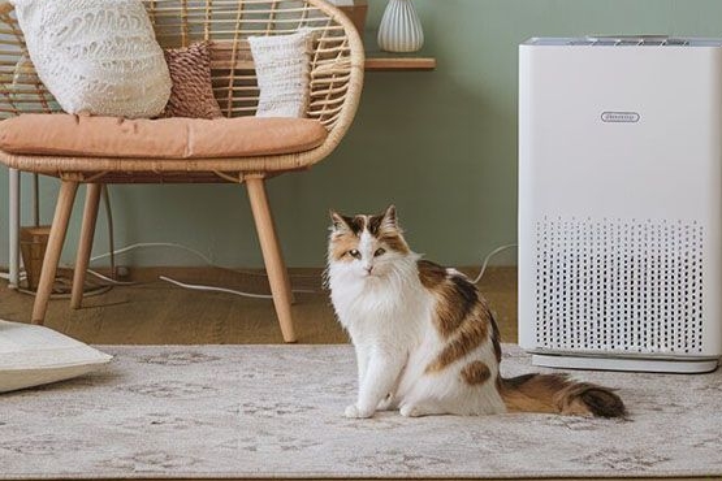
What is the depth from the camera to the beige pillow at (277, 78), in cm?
346.5
